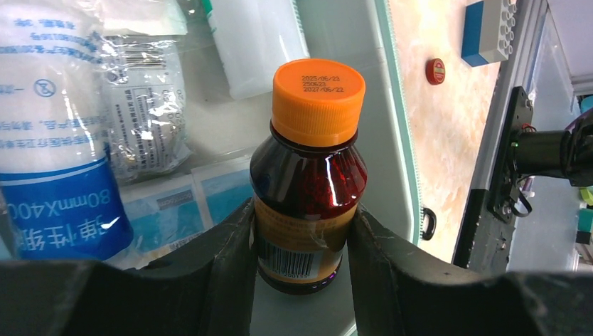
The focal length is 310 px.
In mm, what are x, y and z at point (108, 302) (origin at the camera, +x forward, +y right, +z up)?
(39, -24, -17)

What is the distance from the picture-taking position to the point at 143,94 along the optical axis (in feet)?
0.433

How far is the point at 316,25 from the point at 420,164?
203mm

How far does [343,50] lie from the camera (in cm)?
14.8

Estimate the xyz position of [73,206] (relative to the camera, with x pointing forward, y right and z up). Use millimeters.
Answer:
(95, -68, -12)

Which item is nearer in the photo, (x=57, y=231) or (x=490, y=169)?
(x=57, y=231)

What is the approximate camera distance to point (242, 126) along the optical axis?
17.6cm

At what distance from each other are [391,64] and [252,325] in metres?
0.136

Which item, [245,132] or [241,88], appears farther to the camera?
[245,132]

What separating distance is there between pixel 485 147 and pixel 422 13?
0.700 ft

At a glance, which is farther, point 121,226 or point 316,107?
point 121,226

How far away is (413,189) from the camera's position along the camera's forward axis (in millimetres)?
153

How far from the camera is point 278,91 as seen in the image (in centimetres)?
8.9

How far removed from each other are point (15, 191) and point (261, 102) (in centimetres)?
12.0

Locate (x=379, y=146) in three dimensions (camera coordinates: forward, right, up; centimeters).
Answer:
(15.3, 4.1, 1.1)

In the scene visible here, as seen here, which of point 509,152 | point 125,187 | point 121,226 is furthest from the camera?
point 509,152

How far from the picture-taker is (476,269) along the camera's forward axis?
0.387 m

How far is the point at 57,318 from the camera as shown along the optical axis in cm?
3.2

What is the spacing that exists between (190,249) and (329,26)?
120mm

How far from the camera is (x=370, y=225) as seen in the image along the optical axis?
0.352 ft

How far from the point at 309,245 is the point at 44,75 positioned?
0.097 metres

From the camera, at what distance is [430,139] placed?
1.039ft

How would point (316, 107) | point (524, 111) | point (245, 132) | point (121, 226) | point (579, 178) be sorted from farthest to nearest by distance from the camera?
1. point (524, 111)
2. point (579, 178)
3. point (245, 132)
4. point (121, 226)
5. point (316, 107)
